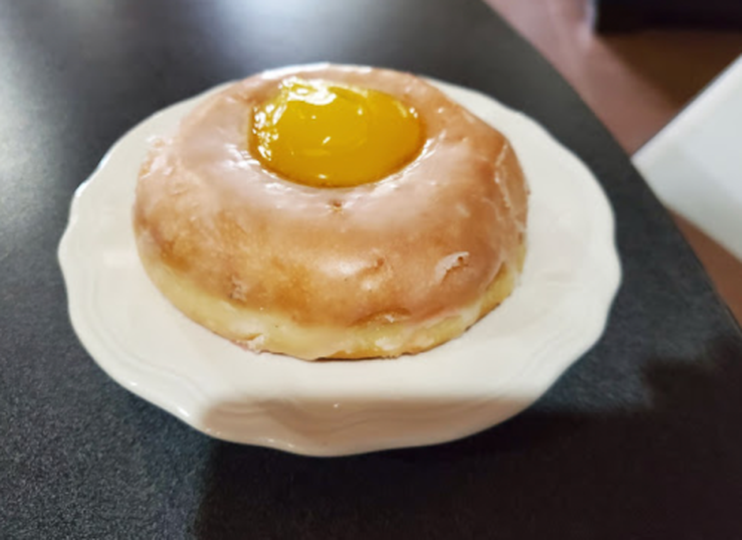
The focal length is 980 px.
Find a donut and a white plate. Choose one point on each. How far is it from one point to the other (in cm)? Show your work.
Donut: at (332, 213), depth ≈ 25.7 cm
White plate: at (345, 386), depth ≈ 25.3 cm
Gap across the image ≈ 4.5 cm
Depth gap = 25.7 - 25.3 = 0.4 cm
Straight-line distance = √(gap across the image² + depth gap²) = √(4.5² + 0.4²) = 4.5 cm
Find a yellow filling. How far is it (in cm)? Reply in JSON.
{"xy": [333, 134], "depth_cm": 27.2}
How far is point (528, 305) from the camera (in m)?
0.274
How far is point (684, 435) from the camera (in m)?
0.266
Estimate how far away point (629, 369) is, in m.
0.281
